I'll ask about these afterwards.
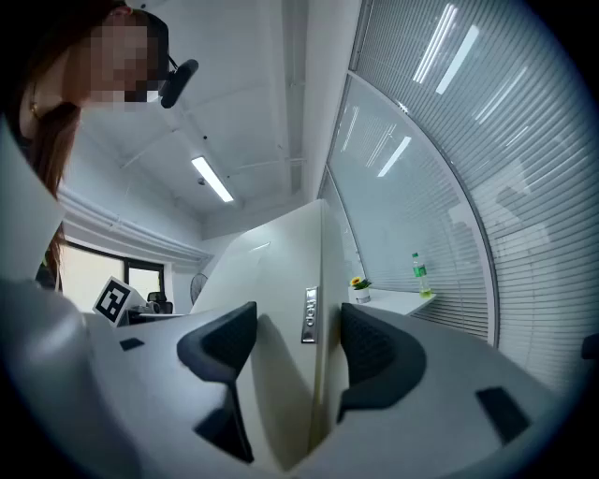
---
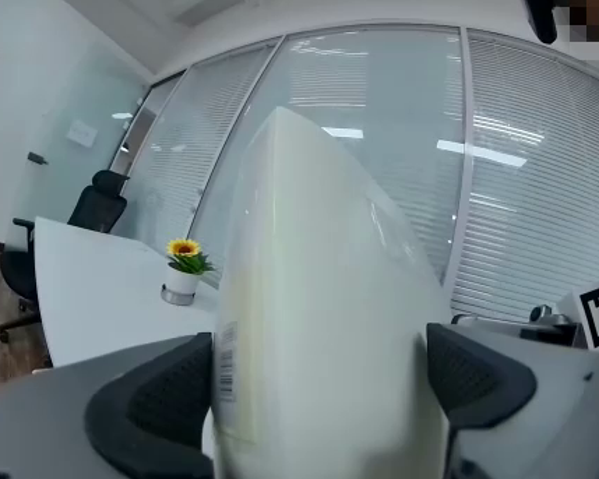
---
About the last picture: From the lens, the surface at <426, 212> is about 0.59 metres away.
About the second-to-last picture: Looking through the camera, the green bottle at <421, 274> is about 0.57 metres away.
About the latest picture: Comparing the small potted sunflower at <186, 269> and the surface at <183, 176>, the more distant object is the surface at <183, 176>.
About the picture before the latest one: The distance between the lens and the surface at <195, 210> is 3.10 metres.
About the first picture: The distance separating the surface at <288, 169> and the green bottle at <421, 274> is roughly 2.90 metres.
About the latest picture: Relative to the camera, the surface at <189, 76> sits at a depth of 1.39 metres.
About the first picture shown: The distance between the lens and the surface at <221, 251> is 3.17 metres.
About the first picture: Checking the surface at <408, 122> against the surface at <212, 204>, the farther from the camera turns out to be the surface at <212, 204>.
